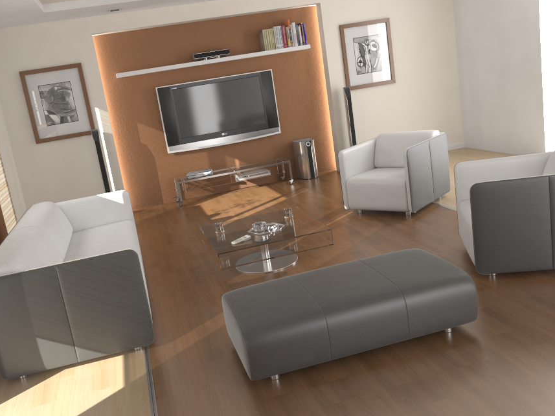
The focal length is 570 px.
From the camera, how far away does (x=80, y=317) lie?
330 cm

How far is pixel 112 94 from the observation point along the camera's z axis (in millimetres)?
7404

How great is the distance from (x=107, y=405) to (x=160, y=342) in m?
0.68

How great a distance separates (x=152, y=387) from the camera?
304 centimetres

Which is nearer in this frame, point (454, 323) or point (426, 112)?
point (454, 323)

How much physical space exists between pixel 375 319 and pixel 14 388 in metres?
2.08

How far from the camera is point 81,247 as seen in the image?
184 inches

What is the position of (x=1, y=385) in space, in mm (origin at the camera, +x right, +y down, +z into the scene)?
(-1611, 1038, 3305)

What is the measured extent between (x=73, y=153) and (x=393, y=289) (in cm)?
535

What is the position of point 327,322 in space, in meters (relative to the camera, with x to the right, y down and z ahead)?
(0.25, 0.57, 2.88)

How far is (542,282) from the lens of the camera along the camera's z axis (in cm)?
366

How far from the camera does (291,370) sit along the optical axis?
9.54ft

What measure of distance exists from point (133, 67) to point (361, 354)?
556 cm

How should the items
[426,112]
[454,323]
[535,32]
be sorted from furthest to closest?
[426,112] > [535,32] > [454,323]

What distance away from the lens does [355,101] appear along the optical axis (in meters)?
8.07

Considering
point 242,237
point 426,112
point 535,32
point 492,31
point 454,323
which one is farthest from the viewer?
point 426,112

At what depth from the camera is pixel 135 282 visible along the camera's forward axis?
335 centimetres

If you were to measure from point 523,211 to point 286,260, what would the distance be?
1.88 m

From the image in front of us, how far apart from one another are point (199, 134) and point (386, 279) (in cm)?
506

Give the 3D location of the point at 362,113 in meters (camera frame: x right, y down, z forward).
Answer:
(1.20, -1.34, 8.13)

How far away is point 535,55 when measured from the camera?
6.87m

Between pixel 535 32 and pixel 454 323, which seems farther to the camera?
pixel 535 32

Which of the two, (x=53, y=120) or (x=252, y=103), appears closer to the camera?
(x=53, y=120)
